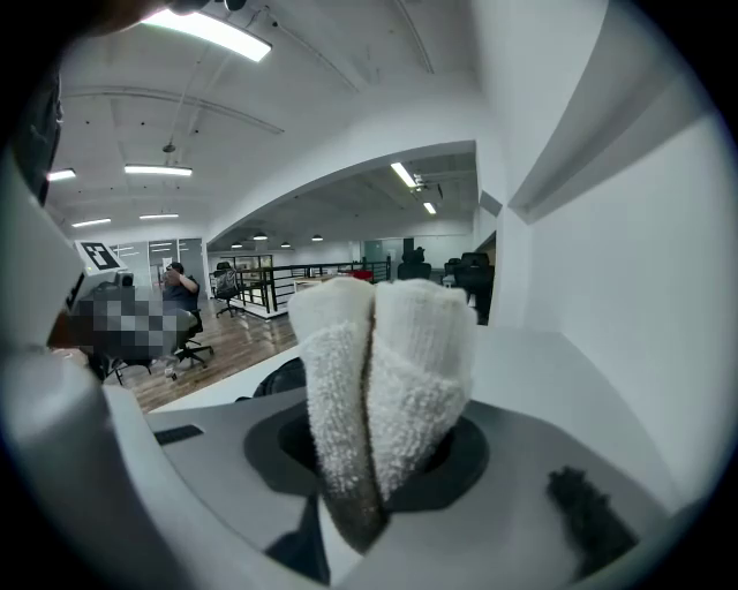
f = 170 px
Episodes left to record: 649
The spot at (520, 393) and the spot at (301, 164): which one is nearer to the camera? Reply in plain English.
The spot at (520, 393) is closest.
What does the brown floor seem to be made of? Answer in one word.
Wood
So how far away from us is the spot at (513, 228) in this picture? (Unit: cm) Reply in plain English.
Around 104.0 centimeters.
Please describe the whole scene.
A fisheye view shows a large white indoor space with strip lights on the ceiling, office chairs and a dark railing in the background. In front, two gripper fingers with white fuzzy coverings stick up from a grey base. A person is sitting on a chair off to the left, and part of the view there is pixelated.
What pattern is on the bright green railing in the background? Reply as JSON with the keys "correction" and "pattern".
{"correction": "The railing is black, not bright green.", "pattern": null}
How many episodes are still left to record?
649 episodes
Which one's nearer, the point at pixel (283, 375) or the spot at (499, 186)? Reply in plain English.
The point at pixel (283, 375), by the look of it.
